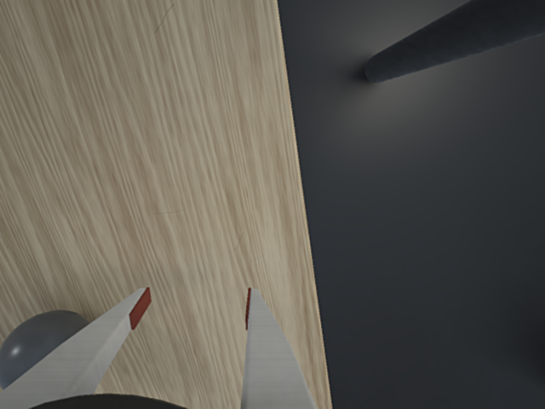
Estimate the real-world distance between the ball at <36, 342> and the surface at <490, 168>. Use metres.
Measured point to point, the ball at <36, 342> and the surface at <490, 168> are 1.341 metres apart.

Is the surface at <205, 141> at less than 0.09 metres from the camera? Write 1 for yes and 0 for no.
0

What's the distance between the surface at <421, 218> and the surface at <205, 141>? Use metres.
The distance separating the surface at <421, 218> and the surface at <205, 141> is roughly 1.142 metres.

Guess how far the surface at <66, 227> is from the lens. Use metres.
The distance between the camera and the surface at <66, 227> comes out to 0.206 metres.

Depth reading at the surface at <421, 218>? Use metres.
From the viewpoint of this photo, the surface at <421, 218> is 1.135 metres away.

